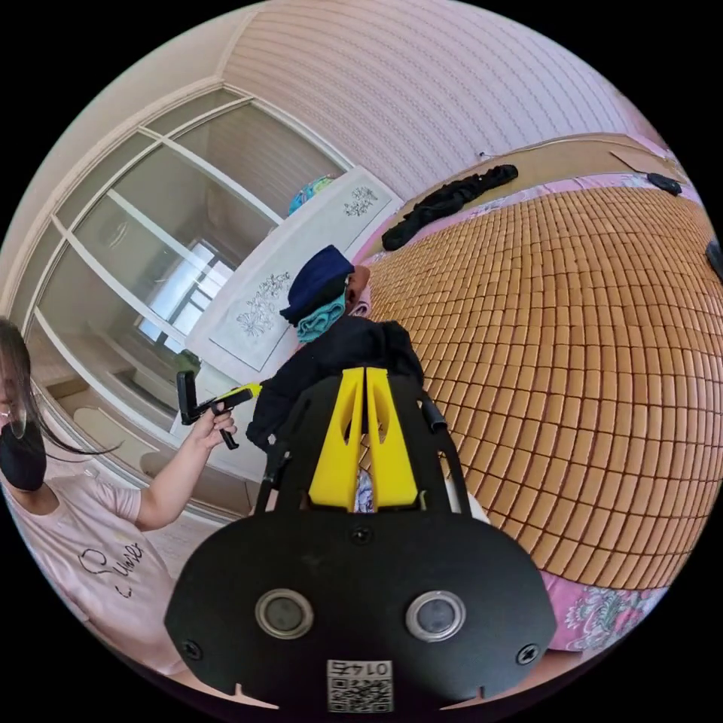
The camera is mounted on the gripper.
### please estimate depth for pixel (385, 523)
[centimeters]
around 4.6cm

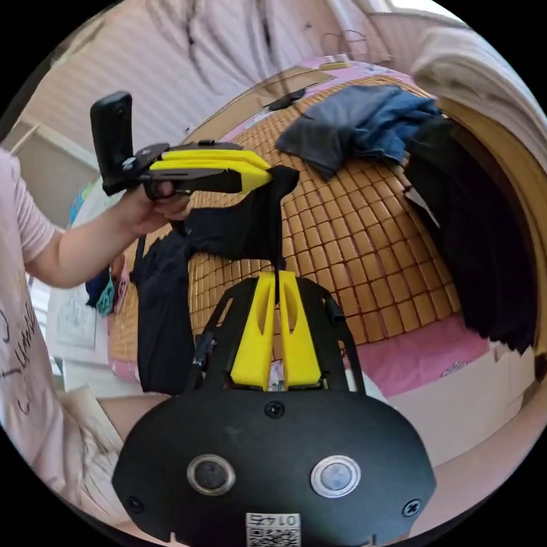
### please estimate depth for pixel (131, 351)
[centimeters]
around 65.3cm

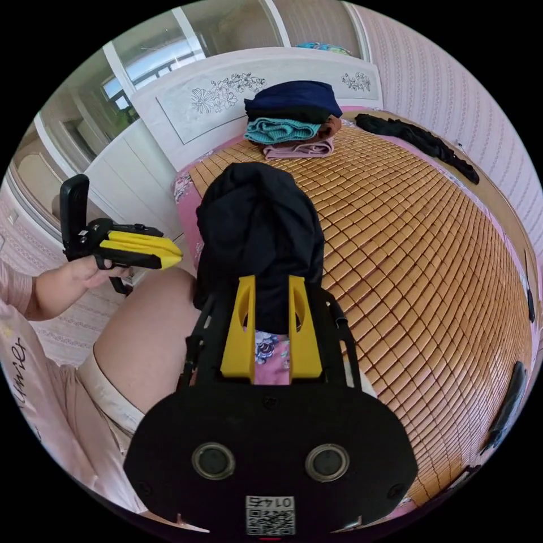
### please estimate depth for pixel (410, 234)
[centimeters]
around 25.9cm

